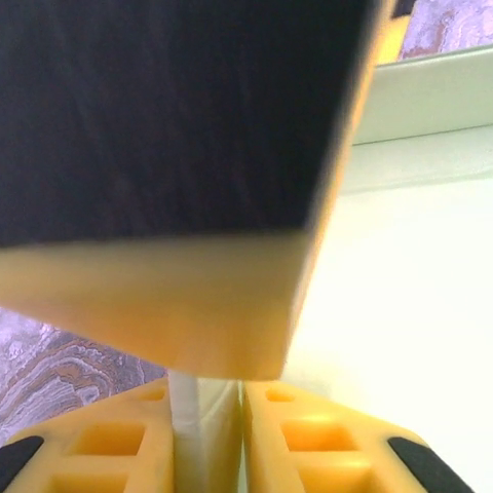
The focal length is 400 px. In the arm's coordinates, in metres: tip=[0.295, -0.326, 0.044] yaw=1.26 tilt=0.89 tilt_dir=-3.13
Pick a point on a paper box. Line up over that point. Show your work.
Paper box: pixel (189, 425)
Going straight down, the gripper lands at: (248, 400)
Gap right in the picture: about 0.009 m (as if seen from straight overhead; perspective puts the point's pixel left of the landing spot)
Gap up in the picture: about -0.005 m
Picture right, in the arm's axes = (cos(yaw), sin(yaw)) = (cos(1.26), sin(1.26)) = (0.306, 0.952)
Picture up, in the arm's axes = (-sin(yaw), cos(yaw)) = (-0.952, 0.306)
Move = gap right * picture right + gap up * picture up = 0.009 * (0.306, 0.952) + (-0.005) * (-0.952, 0.306) = (0.008, 0.007) m
Goal = tip + move = (0.295, -0.326) + (0.008, 0.007) = (0.303, -0.319) m
Length of the move = sqrt(0.008^2 + 0.007^2) = 0.011 m
Lined up already (within 0.02 m)? 0.011 < 0.02, so yes
